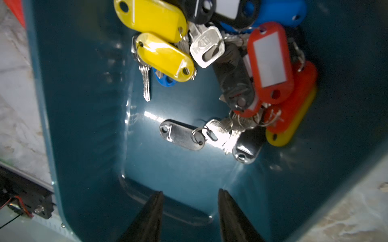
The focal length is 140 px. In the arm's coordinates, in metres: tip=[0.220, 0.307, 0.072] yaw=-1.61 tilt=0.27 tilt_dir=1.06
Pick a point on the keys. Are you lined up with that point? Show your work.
Keys: pixel (231, 62)
Going straight down, the gripper lands at: (203, 154)
Gap right in the image ≈ 0.019 m
Gap up in the image ≈ 0.083 m
Image right, in the arm's axes = (cos(yaw), sin(yaw)) = (cos(-1.61), sin(-1.61)) = (-0.039, -0.999)
Image up, in the arm's axes = (-sin(yaw), cos(yaw)) = (0.999, -0.039)
Move = gap right × image right + gap up × image up = 0.019 × (-0.039, -0.999) + 0.083 × (0.999, -0.039) = (0.082, -0.022) m
Goal = tip + move = (0.220, 0.307) + (0.082, -0.022) = (0.302, 0.285) m
Length of the move = √(0.082² + (-0.022)²) = 0.085 m
Lined up (within 0.02 m)? 0.085 ≥ 0.02, so no
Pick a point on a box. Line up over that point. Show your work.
Box: pixel (84, 105)
Going straight down, the gripper lands at: (203, 154)
Gap right in the image ≈ -0.085 m
Gap up in the image ≈ 0.055 m
Image right, in the arm's axes = (cos(yaw), sin(yaw)) = (cos(-1.61), sin(-1.61)) = (-0.039, -0.999)
Image up, in the arm's axes = (-sin(yaw), cos(yaw)) = (0.999, -0.039)
Move = gap right × image right + gap up × image up = -0.085 × (-0.039, -0.999) + 0.055 × (0.999, -0.039) = (0.058, 0.083) m
Goal = tip + move = (0.220, 0.307) + (0.058, 0.083) = (0.278, 0.390) m
Length of the move = √(0.058² + 0.083²) = 0.101 m
Lined up to begin with (within 0.02 m)? 0.101 ≥ 0.02, so no
